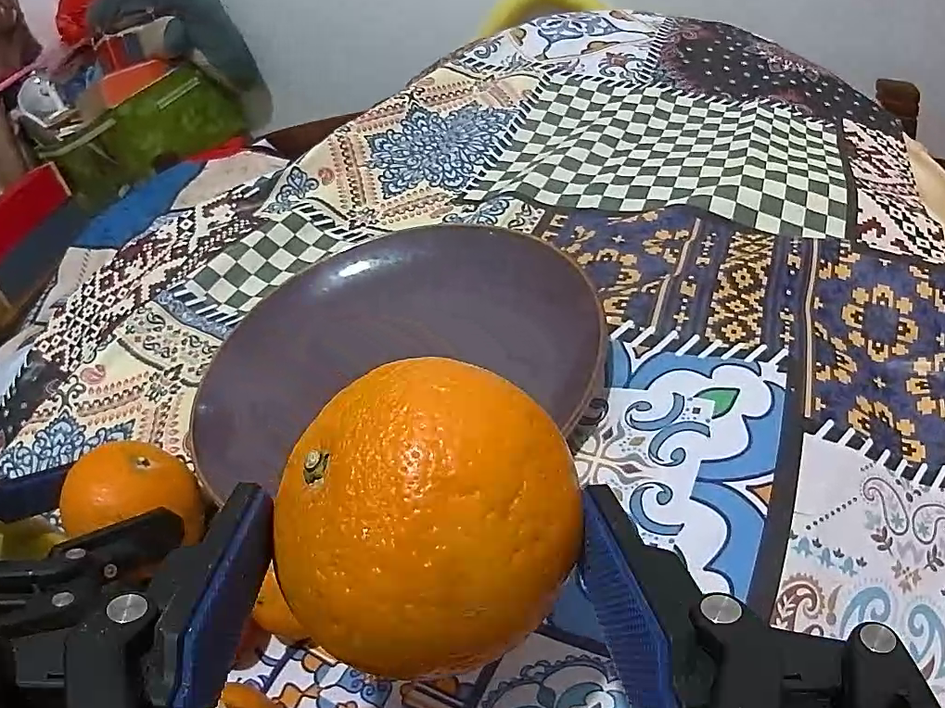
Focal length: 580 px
Give me the range from the camera to the large round orange at column 427, row 504. Use mm. A rough figure will do. Tell me briefly.
Answer:
90 mm or so.
Give me the range from the camera to the patchwork cloth at column 787, row 425. Use mm. A rough figure will do. Tell me briefly.
Answer:
178 mm or so.
Give me the range from the camera to the dark purple plate at column 493, row 299. Use mm. A rough figure will do. Tell me briefly.
Answer:
274 mm or so.
Width across the large round orange at column 427, row 504, please. Use mm. A rough figure will do. Answer in a sentence.
Answer:
I'd put it at 57 mm.
